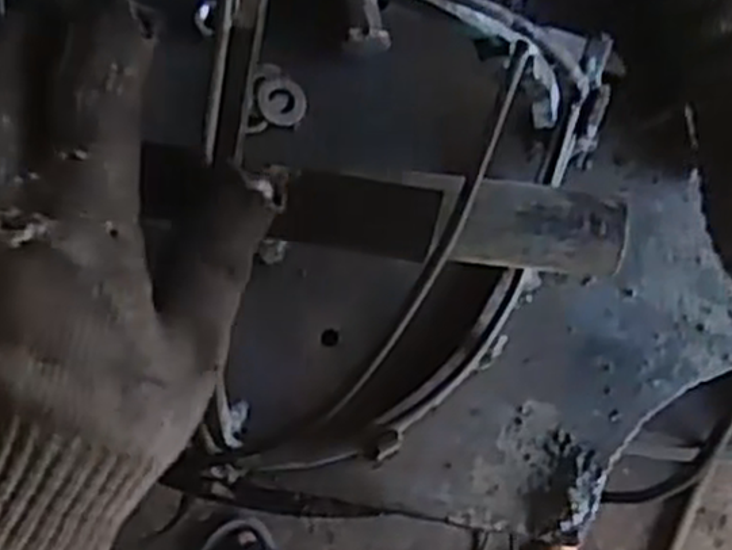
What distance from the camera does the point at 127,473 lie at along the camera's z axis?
0.286 meters

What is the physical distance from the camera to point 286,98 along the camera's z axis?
0.469 metres

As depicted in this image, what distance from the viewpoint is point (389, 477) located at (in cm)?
43.4

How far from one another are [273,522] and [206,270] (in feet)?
3.189

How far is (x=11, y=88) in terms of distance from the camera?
0.973ft

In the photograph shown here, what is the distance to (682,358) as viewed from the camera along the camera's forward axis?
0.442 m

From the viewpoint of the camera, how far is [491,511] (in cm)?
42.8

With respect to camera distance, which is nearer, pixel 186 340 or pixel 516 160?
pixel 186 340

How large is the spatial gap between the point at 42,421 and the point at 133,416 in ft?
0.082

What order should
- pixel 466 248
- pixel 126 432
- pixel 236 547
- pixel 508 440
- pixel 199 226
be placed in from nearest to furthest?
pixel 126 432, pixel 199 226, pixel 466 248, pixel 508 440, pixel 236 547

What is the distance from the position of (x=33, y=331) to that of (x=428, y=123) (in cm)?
24.3

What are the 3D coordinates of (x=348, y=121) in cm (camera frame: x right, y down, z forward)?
(-0.8, -7.0, 46.9)

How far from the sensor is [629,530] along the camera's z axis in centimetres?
123.4

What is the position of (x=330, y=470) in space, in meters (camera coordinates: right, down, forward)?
(-0.015, 0.084, 0.430)

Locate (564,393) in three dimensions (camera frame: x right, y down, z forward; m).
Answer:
(0.085, 0.051, 0.438)

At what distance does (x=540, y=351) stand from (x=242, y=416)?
0.433 ft

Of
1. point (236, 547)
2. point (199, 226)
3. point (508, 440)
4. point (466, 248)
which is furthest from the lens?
point (236, 547)

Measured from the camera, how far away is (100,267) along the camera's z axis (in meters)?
0.279

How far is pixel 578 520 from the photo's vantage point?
1.377 ft

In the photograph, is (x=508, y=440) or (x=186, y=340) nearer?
(x=186, y=340)

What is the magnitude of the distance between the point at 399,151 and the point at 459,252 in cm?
8.8

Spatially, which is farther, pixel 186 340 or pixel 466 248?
pixel 466 248

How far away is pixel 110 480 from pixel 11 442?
2.9 cm
